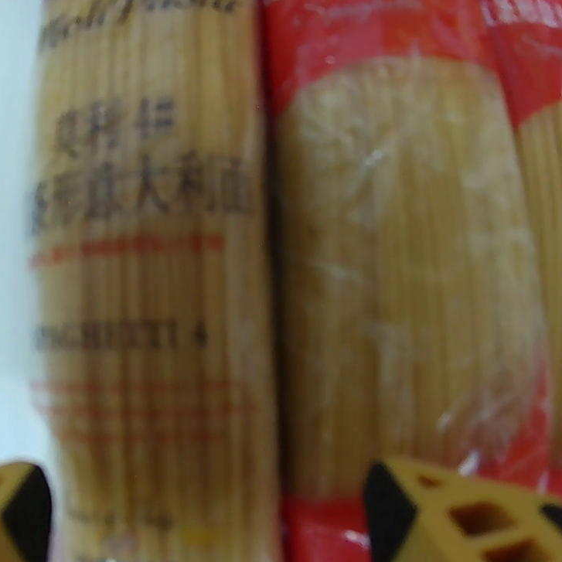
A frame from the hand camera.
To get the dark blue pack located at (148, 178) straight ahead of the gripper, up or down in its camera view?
up
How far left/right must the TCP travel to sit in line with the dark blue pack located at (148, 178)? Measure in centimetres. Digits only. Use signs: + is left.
1.7
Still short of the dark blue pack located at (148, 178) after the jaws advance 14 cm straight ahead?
No
